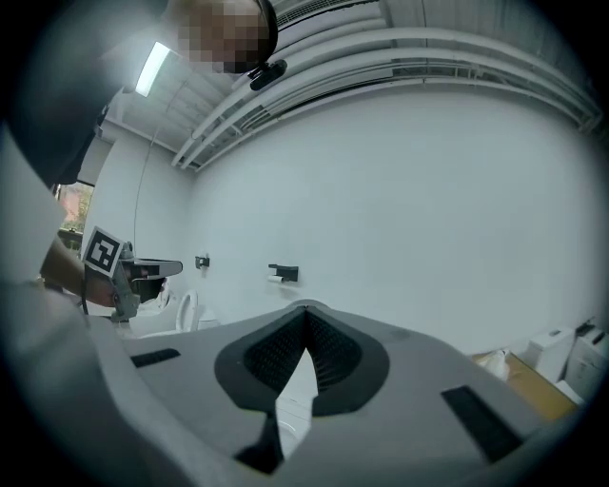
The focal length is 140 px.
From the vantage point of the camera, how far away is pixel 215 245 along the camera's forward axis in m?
1.450

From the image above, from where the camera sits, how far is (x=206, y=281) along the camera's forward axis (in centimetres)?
143.1

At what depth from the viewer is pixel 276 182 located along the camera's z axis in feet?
3.850

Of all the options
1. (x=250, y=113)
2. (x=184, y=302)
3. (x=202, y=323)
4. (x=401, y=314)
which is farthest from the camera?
(x=250, y=113)

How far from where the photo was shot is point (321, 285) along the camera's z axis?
832 mm

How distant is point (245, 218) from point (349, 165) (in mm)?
980

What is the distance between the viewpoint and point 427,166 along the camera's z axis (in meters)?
0.655

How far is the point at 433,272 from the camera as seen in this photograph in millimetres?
569

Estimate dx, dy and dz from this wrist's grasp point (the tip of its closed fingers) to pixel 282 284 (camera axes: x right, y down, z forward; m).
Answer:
(-0.165, 0.279, 0.852)

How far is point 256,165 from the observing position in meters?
1.371

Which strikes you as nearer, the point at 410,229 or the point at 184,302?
the point at 410,229

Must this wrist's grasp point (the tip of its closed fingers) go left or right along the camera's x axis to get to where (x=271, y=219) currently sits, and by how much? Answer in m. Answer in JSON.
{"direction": "left", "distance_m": 0.272}

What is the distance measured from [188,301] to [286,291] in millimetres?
971

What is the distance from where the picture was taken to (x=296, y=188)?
3.463ft

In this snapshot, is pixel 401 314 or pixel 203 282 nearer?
pixel 401 314

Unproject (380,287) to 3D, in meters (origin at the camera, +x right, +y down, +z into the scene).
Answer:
(0.381, 0.265, 0.681)

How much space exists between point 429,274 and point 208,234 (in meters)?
2.087

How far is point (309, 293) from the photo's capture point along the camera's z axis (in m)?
0.855

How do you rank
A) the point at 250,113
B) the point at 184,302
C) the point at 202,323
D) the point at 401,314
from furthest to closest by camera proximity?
the point at 250,113
the point at 184,302
the point at 202,323
the point at 401,314

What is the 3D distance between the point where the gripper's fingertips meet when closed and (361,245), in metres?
0.731

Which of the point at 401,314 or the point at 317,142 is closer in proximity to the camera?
the point at 401,314

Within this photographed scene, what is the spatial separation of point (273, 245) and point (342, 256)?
51.5 cm

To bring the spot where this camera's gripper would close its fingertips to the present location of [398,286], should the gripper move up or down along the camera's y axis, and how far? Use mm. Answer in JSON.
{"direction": "down", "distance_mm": 201}

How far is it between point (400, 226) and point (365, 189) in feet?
0.979

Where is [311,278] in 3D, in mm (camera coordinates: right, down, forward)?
(29, 256, 869)

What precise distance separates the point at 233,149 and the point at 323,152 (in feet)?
4.955

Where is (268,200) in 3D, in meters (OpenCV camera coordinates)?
(-0.322, -0.309, 1.171)
